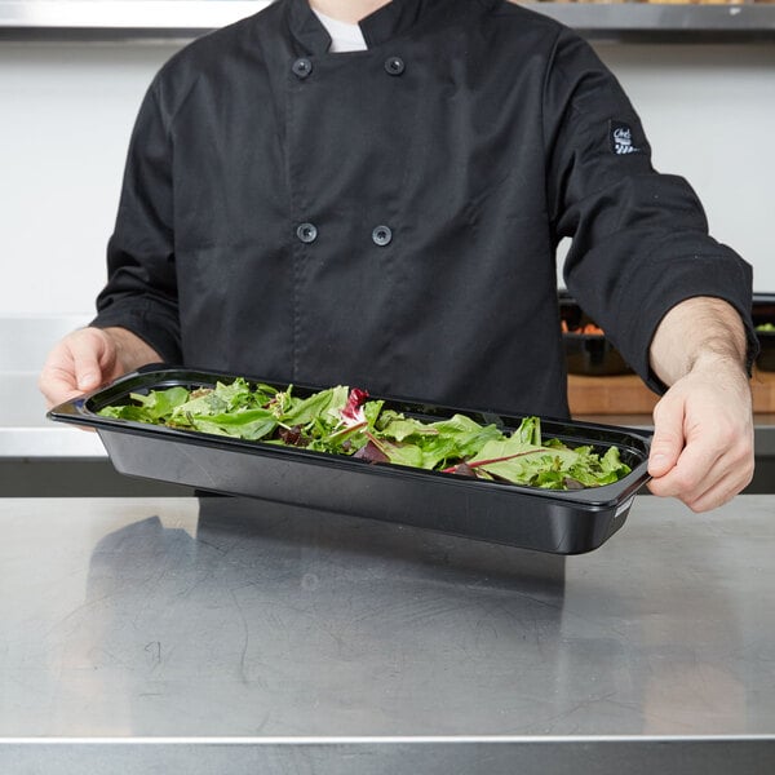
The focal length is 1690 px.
Camera distance of the black food pan seen at column 363, row 477?
(A) 1.44 metres
(B) 0.80 metres
A
How far away does the mixed greens sit from the point where this was shot?
(A) 0.39 metres
(B) 3.08 metres
(C) 0.77 metres
(D) 1.54 metres
D
How far into the scene is the spot at column 599, row 506, counting from the camera?
(A) 5.60 metres
(B) 1.35 metres
(C) 2.75 metres
B
How far into the scene is the spot at column 702, row 605, counting from the camera?
(A) 0.68 metres
(B) 3.12 metres
(C) 1.46 metres
C
